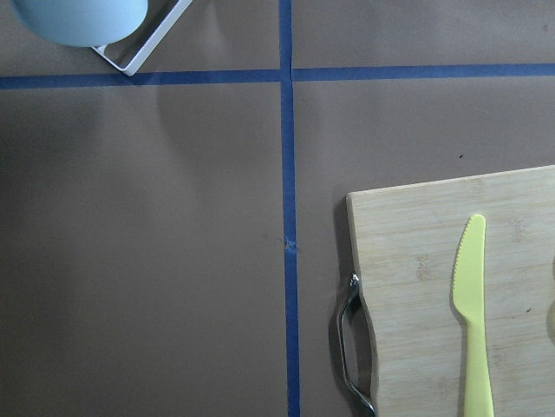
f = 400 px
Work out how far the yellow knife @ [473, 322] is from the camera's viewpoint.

about 30.3 cm

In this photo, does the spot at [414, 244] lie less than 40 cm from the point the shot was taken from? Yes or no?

yes

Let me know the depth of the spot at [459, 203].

about 30.2 cm

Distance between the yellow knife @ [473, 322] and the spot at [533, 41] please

about 22.4 cm

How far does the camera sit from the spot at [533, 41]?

about 31.4 cm

